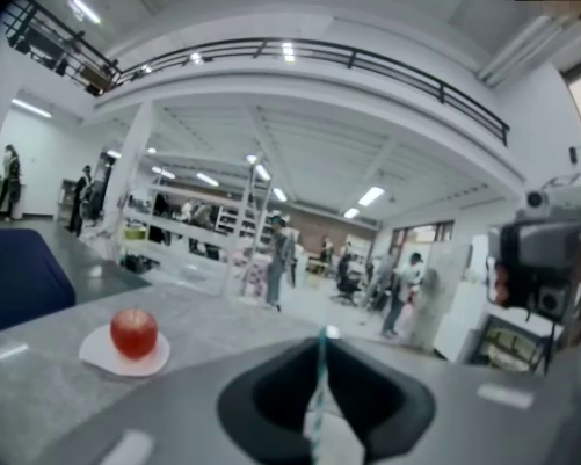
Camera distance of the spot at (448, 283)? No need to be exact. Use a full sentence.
The spot at (448, 283) appears at a camera distance of 1.90 m.
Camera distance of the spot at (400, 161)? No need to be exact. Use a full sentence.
The spot at (400, 161) appears at a camera distance of 2.43 m.
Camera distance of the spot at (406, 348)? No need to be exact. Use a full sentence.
The spot at (406, 348) appears at a camera distance of 1.86 m.
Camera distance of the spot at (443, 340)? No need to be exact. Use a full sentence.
The spot at (443, 340) appears at a camera distance of 1.53 m.
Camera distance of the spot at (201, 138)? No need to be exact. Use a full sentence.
The spot at (201, 138) appears at a camera distance of 3.64 m.
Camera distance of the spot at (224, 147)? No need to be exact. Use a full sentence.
The spot at (224, 147) appears at a camera distance of 3.88 m.
